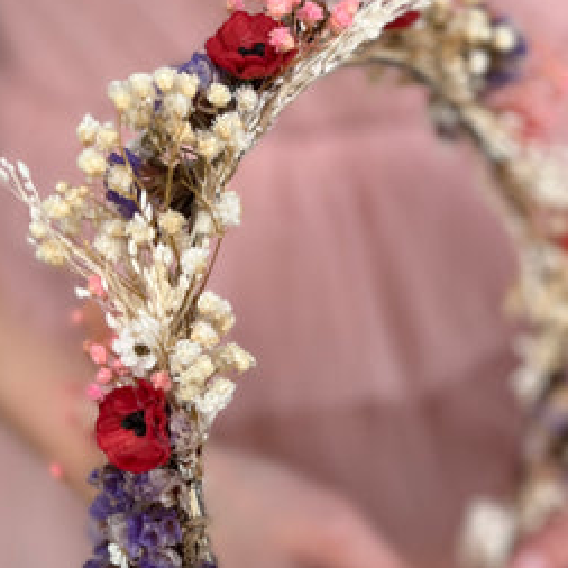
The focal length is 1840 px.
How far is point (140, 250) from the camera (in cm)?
46.0
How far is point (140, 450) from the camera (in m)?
0.45
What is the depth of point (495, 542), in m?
0.66
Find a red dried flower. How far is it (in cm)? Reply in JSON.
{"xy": [133, 427], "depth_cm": 45.4}
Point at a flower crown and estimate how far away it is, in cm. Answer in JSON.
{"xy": [196, 351], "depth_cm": 45.1}
